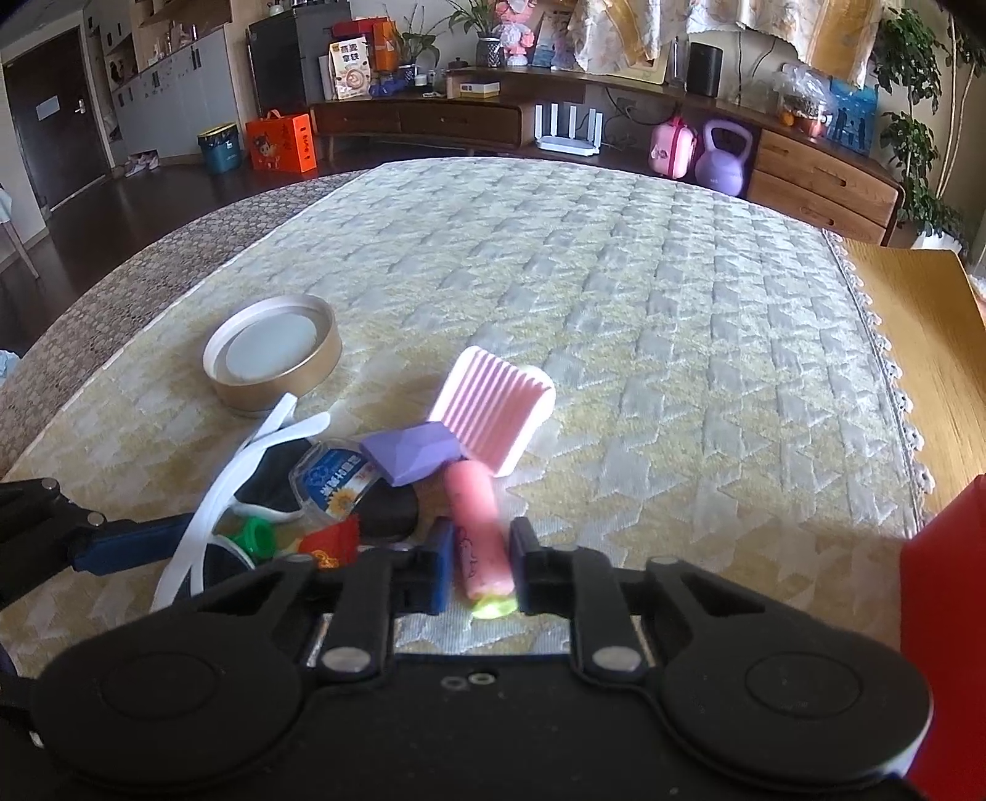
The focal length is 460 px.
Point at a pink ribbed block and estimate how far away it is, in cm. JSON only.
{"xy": [494, 404], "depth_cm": 18.5}
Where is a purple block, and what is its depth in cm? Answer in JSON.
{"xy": [405, 455], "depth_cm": 17.3}
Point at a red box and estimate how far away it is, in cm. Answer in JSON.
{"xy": [278, 143], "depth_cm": 185.9}
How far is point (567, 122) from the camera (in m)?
1.48
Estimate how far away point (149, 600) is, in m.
0.15
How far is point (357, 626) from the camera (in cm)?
6.4
